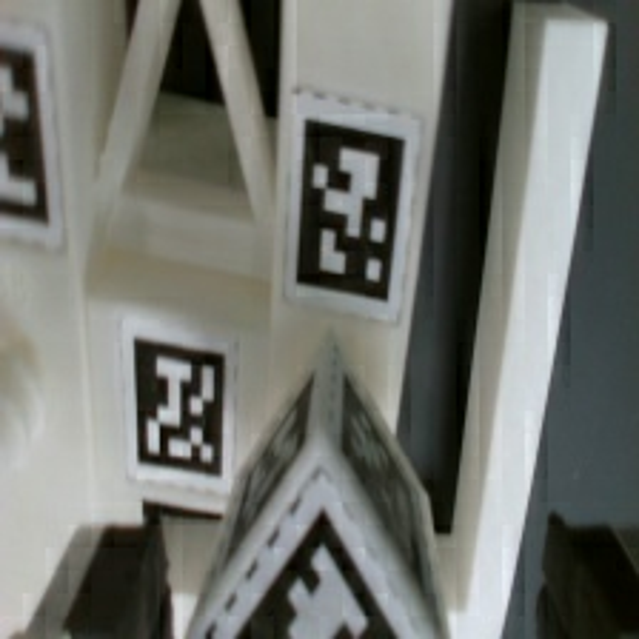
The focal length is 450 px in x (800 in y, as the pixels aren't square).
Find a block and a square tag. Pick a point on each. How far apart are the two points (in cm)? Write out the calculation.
Block: pixel (326, 532), depth ≈ 6.6 cm
Square tag: pixel (355, 175), depth ≈ 8.7 cm
Offset in the image plane ≈ 3.4 cm
Depth offset = 8.7 − 6.6 = 2.1 cm
Total distance = √(offset in the image plane² + depth offset²) = √(3.4² + 2.1²) = 4.0 cm
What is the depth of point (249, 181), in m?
0.096
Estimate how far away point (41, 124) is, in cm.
8.4
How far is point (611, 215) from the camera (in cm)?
19.7
